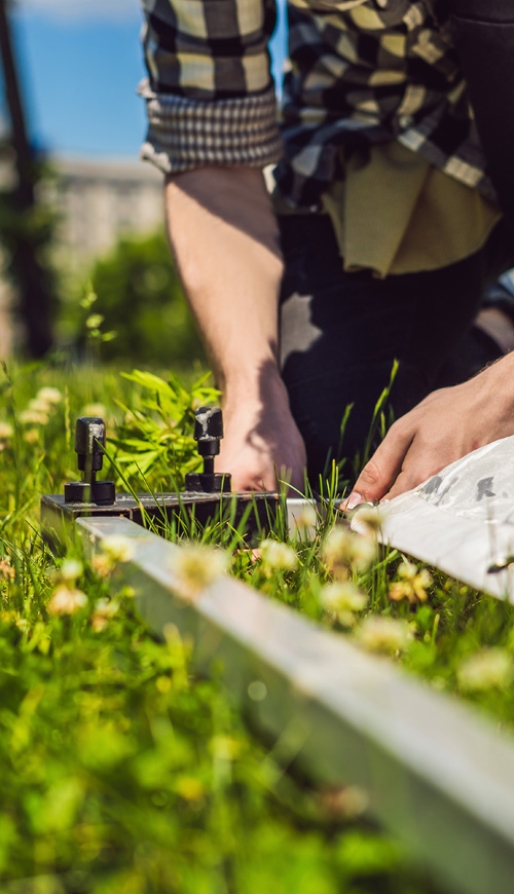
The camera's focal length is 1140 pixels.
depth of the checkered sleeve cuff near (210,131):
112.6 centimetres
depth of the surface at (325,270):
117.5 centimetres
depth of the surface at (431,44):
108.9 centimetres
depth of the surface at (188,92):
113.1 centimetres
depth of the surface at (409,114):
113.3 centimetres
